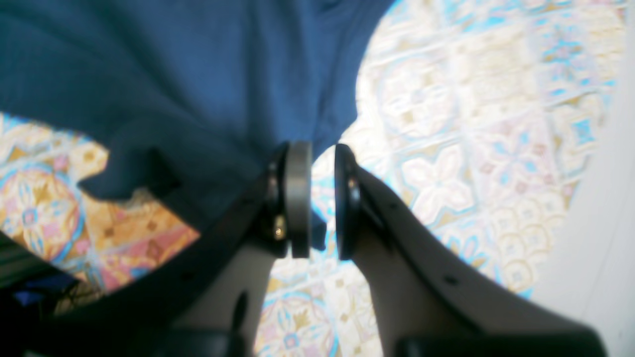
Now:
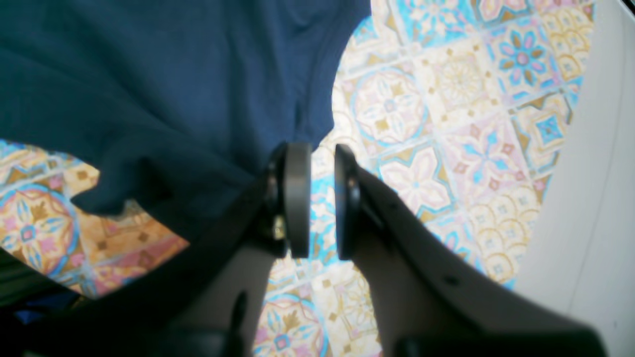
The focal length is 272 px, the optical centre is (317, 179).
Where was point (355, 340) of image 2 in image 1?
[366, 342]
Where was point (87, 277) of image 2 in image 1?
[93, 266]
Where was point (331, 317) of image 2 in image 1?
[343, 318]
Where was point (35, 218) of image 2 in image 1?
[38, 200]
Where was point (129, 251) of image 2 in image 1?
[137, 239]
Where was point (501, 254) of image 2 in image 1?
[522, 261]
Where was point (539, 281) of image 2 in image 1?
[556, 289]
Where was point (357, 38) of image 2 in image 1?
[390, 19]
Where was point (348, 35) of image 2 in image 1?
[379, 16]
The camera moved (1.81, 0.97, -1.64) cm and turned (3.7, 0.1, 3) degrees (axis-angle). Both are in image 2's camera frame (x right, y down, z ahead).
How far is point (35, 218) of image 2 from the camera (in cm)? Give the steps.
In image 1: (38, 200)
Lens distortion: small
With the camera's turn undone = (38, 200) rotated by (-3.7, -0.1, -3) degrees = (36, 233)
Parallax in y = 233 - 218 = 15 px
Pixels from centre = 233 - 179 = 54 px
Depth = (focal length * move down - pixels from centre * move ahead) / parallax = (272 * 0.97 - 54 * (-1.64)) / 15 = (263.84 - (-88.56)) / 15 = 352.4 / 15 = 23.5 cm
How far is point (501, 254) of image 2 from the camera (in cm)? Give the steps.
In image 1: (522, 261)
Lens distortion: small
With the camera's turn undone = (522, 261) rotated by (-3.7, -0.1, -3) degrees = (530, 269)
Parallax in x = 530 - 501 = 29 px
Pixels from centre = 530 - 317 = 213 px
Depth = (focal length * move right - pixels from centre * move ahead) / parallax = (272 * 1.81 - 213 * (-1.64)) / 29 = (492.32 - (-349.32)) / 29 = 841.64 / 29 = 29.0 cm
